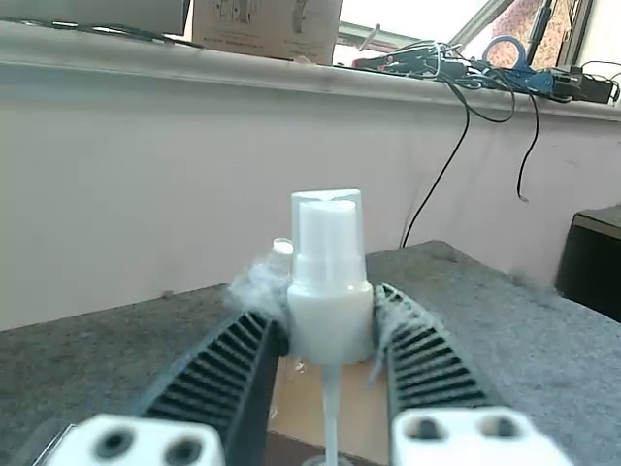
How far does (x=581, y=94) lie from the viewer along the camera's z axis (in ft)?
2.643

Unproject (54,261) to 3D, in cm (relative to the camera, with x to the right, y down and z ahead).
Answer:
(-24.6, 3.0, 42.4)

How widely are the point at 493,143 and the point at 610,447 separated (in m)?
0.513

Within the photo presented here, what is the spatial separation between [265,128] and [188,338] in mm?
250

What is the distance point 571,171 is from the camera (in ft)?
3.079

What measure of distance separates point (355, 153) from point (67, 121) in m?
0.353

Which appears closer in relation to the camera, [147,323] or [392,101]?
[147,323]

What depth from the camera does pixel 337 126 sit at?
22.53 inches

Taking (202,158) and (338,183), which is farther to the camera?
(338,183)

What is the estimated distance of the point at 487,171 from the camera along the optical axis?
77.6 centimetres

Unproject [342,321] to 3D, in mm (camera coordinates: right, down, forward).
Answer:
(8, 23, 111)

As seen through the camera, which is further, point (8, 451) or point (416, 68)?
point (416, 68)

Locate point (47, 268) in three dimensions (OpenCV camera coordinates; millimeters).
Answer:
(-252, 36, 421)

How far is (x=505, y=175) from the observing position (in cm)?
81.0

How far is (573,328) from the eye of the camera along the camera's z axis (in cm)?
58.5

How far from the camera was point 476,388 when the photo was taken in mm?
87

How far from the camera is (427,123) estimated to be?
0.661 m

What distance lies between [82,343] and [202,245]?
0.158 metres

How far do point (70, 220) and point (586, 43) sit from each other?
1.132 m

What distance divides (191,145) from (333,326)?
400 millimetres

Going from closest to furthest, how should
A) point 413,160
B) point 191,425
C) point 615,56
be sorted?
1. point 191,425
2. point 413,160
3. point 615,56

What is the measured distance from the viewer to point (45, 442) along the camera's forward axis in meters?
0.319

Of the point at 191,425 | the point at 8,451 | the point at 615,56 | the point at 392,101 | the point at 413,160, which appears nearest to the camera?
the point at 191,425
